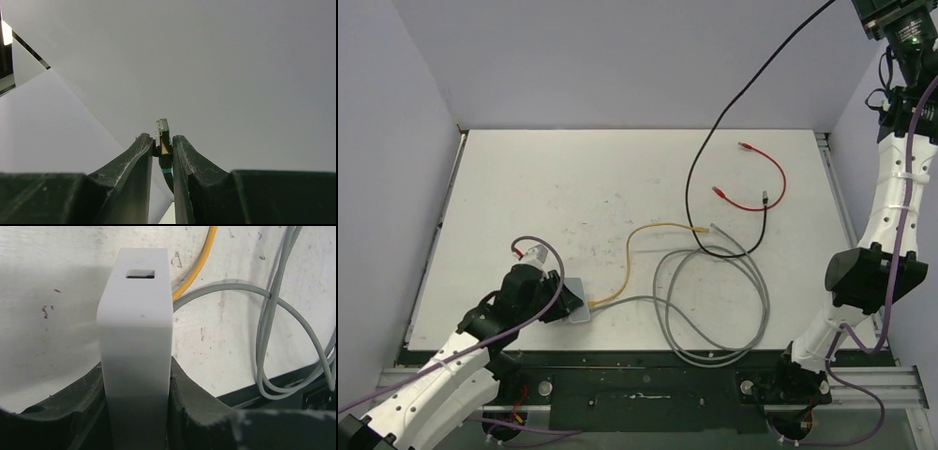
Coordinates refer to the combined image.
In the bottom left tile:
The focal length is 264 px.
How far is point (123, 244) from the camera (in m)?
0.194
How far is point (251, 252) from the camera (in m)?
0.278
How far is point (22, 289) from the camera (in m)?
0.163
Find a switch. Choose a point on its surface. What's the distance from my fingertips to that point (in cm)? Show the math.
Where the fingertips would meet: pixel (141, 359), depth ~ 14.9 cm
Switch: pixel (136, 320), depth ~ 7.5 cm
Forward = object depth - fingertip depth = 7.5 - 14.9 = -7.4 cm
Right of the fingertips ~ 0.1 cm
Down from the fingertips ~ -1.9 cm
Distance = sqrt(forward**2 + right**2 + down**2) = sqrt((-7.4)**2 + 0.1**2 + (-1.9)**2) = 7.6 cm
